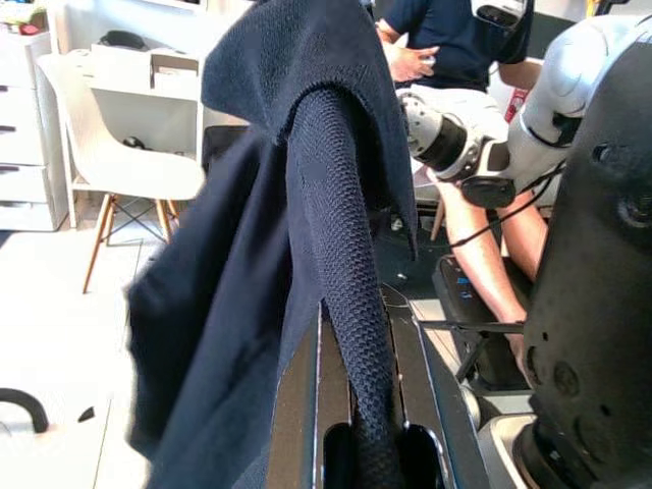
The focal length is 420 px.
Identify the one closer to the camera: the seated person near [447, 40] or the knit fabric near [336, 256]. Looks like the knit fabric.
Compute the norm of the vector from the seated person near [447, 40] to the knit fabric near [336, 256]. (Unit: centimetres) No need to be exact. My estimate is 129 centimetres.
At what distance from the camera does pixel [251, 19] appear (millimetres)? Around 127 millimetres.
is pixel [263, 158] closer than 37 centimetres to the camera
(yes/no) Yes
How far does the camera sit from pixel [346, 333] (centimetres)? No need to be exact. 7 centimetres, roughly.
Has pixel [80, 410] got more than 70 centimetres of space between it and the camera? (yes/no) Yes
